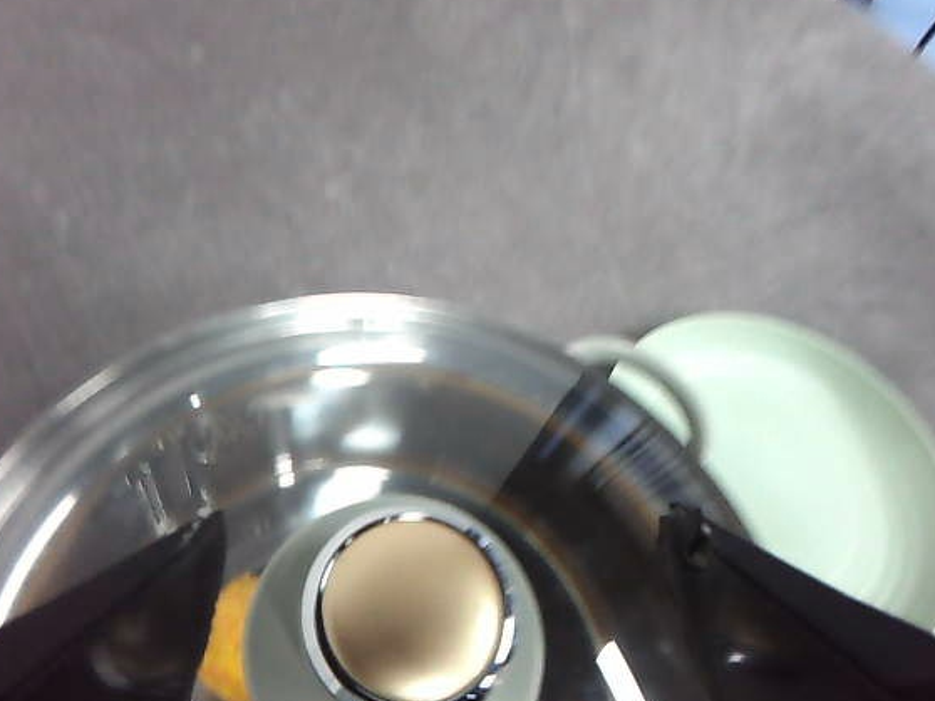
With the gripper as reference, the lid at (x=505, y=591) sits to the right.
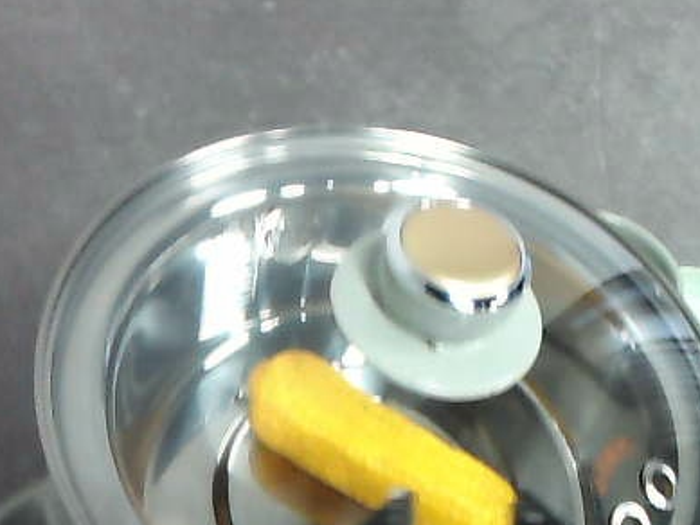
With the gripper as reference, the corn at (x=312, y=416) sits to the left.
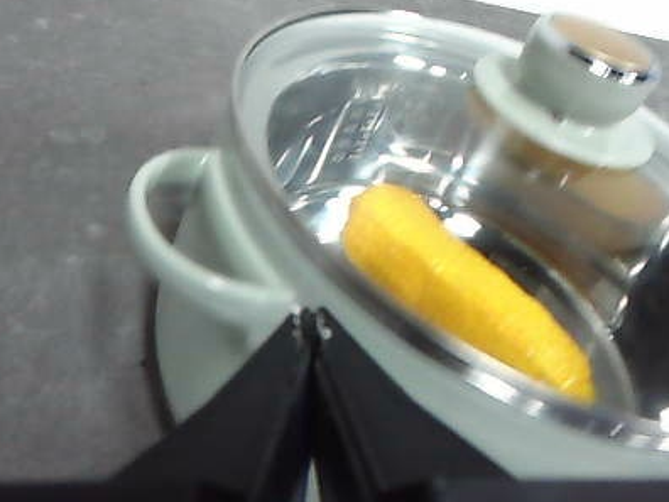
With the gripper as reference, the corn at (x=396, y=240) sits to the right.
